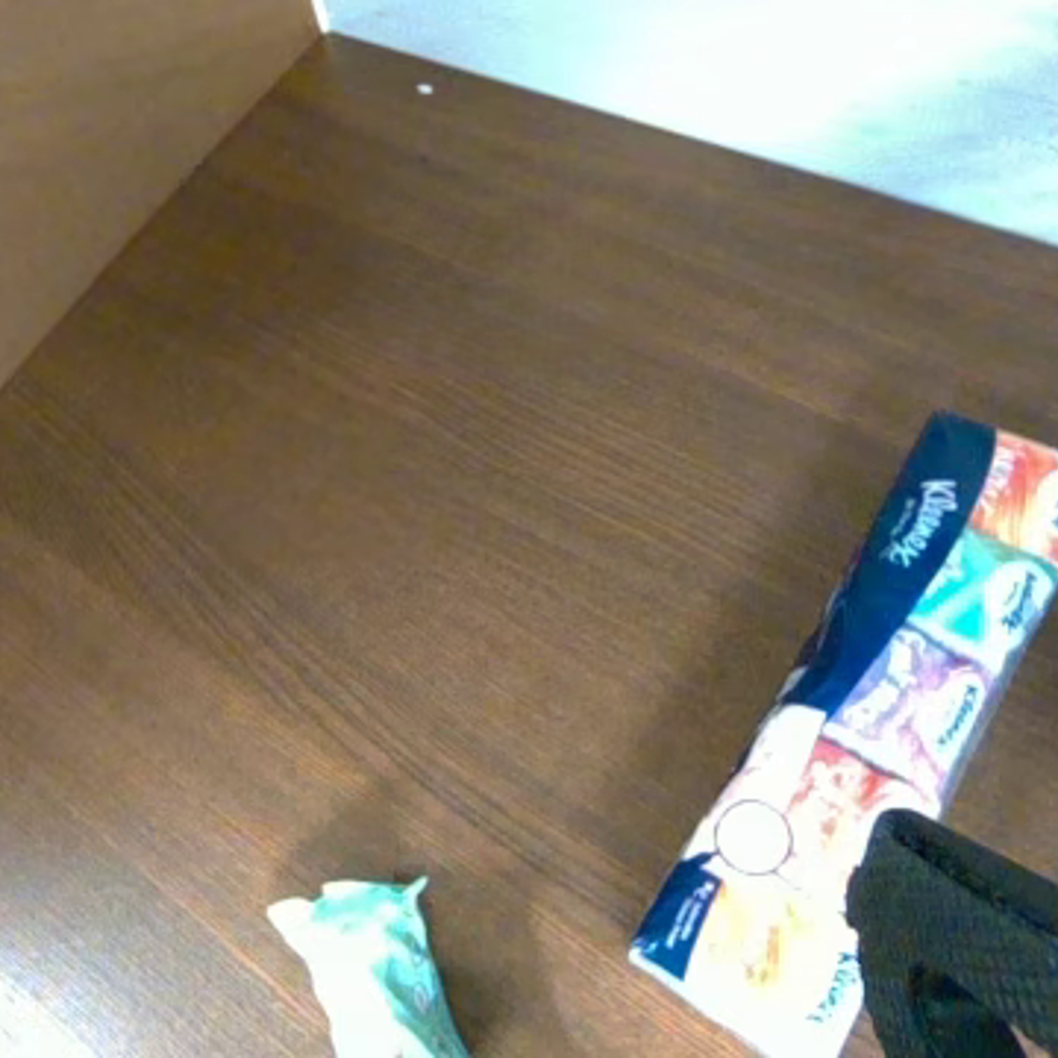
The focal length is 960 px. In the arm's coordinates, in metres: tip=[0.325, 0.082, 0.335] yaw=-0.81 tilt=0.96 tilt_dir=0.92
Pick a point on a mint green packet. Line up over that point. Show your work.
Mint green packet: pixel (354, 936)
Where the gripper would land: (565, 992)
Gap right in the picture ≈ -0.079 m
Gap up in the picture ≈ 0.019 m
Picture right, in the arm's axes = (cos(yaw), sin(yaw)) = (cos(-0.81), sin(-0.81)) = (0.689, -0.724)
Picture up, in the arm's axes = (-sin(yaw), cos(yaw)) = (0.724, 0.689)
Move = gap right * picture right + gap up * picture up = -0.079 * (0.689, -0.724) + 0.019 * (0.724, 0.689) = (-0.041, 0.070) m
Target = tip + move = (0.325, 0.082) + (-0.041, 0.070) = (0.284, 0.152) m
Length of the move = sqrt((-0.041)^2 + 0.070^2) = 0.081 m
Lined up to begin with (within 0.02 m)? 0.081 >= 0.02, so no
